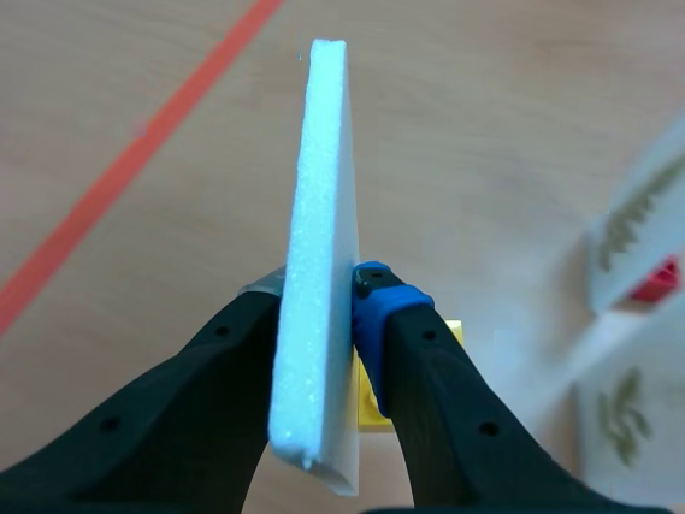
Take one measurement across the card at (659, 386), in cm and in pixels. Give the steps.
Actual size ~ 6.4 cm
Endpoints: (649, 317), (677, 503)
Size in the image = sqrt((677 - 649)**2 + (503 - 317)**2) = 188 px
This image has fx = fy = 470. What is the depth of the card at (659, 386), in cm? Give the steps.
Distance = focal length * actual size / size in the image = 470 * 6.4 / 188 = 16.0 cm
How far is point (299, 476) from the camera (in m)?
0.212
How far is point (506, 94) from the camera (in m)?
0.339
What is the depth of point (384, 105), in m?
0.329
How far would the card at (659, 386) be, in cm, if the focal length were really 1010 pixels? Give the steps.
Distance = focal length * actual size / size in the image = 1010 * 6.4 / 188 = 34.4 cm
